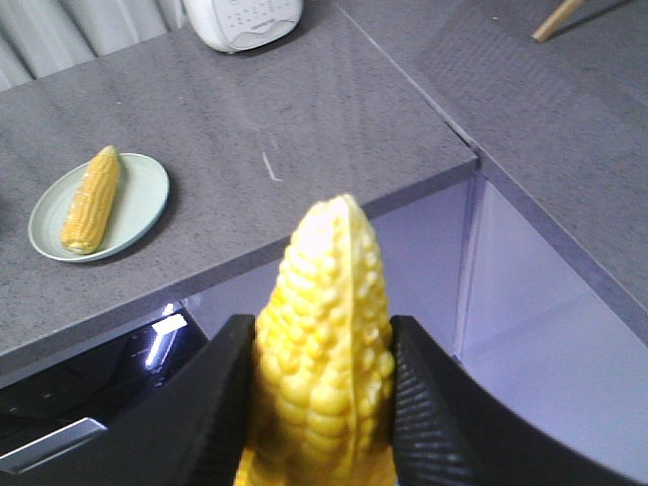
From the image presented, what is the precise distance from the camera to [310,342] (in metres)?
0.10

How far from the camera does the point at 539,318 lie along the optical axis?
72.9 centimetres

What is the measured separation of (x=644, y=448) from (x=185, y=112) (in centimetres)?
80.5

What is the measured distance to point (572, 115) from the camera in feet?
2.22

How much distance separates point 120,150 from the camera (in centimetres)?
79.9

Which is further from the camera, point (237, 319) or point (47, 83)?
point (47, 83)

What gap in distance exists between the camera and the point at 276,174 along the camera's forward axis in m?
0.71

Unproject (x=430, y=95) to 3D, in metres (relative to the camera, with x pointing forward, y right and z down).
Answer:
(0.756, 0.160, -0.200)

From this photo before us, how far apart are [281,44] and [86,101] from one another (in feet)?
1.21

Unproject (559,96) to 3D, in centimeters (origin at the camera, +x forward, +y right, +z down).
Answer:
(70.4, 32.8, -18.4)

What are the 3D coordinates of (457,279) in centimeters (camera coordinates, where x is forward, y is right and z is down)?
(94.1, 24.8, 9.8)

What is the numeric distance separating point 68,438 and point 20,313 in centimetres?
27.2

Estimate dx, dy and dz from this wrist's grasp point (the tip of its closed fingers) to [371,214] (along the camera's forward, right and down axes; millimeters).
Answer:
(539, 61, -48)

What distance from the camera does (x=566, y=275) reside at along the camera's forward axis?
1.997ft

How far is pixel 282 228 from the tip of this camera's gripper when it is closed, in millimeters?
525

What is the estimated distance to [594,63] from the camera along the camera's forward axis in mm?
736

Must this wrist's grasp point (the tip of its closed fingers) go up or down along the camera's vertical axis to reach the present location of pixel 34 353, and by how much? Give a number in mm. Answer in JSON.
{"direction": "down", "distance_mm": 122}

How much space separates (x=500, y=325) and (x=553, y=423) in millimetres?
179

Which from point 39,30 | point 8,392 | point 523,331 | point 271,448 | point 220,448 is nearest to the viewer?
point 220,448

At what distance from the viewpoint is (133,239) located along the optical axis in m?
0.65

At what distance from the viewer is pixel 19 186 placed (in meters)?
0.79

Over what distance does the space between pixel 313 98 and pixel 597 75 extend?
1.366 feet

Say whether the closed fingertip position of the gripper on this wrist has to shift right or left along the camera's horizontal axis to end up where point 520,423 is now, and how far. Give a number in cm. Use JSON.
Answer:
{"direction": "right", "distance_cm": 2.9}

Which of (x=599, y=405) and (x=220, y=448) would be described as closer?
(x=220, y=448)

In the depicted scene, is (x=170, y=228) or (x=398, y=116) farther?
(x=398, y=116)

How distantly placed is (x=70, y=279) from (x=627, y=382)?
27.18 inches

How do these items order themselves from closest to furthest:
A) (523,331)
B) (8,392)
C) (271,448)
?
(271,448) < (8,392) < (523,331)
